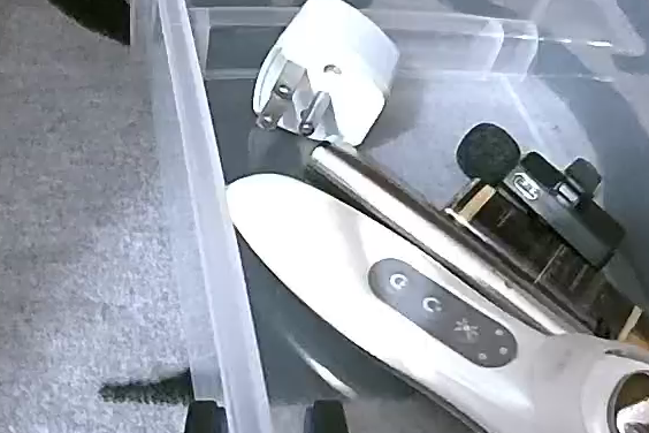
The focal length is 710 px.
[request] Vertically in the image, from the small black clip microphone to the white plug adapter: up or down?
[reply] up
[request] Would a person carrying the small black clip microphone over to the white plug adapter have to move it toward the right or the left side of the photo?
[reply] left
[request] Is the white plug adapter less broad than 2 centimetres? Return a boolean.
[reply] false
